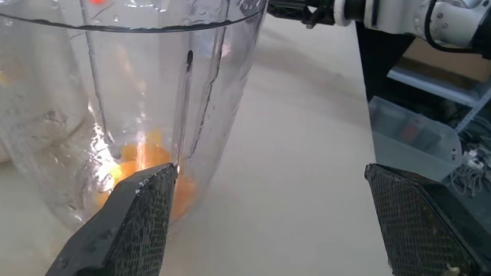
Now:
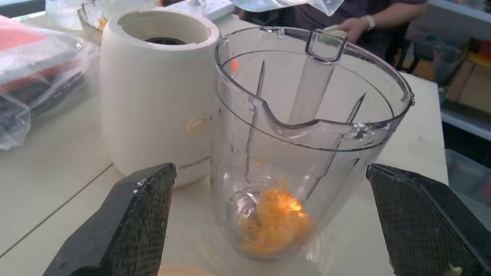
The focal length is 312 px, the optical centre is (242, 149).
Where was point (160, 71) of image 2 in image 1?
out of view
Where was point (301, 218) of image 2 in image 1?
hidden
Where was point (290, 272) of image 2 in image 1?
[182, 253]
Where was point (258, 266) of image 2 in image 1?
hidden
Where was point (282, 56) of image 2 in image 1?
out of view
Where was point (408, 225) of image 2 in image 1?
on the gripper
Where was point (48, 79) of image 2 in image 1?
out of view
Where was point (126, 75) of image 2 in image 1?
out of view
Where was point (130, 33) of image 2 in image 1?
out of view
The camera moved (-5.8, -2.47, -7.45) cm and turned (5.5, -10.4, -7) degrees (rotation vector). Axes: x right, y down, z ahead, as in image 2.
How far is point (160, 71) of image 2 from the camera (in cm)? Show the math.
Same point in image 1: out of view, so can't triangulate
Depth ≈ 25.7 cm
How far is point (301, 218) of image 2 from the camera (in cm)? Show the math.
Same point in image 1: hidden, so can't triangulate
Depth ≈ 23.2 cm
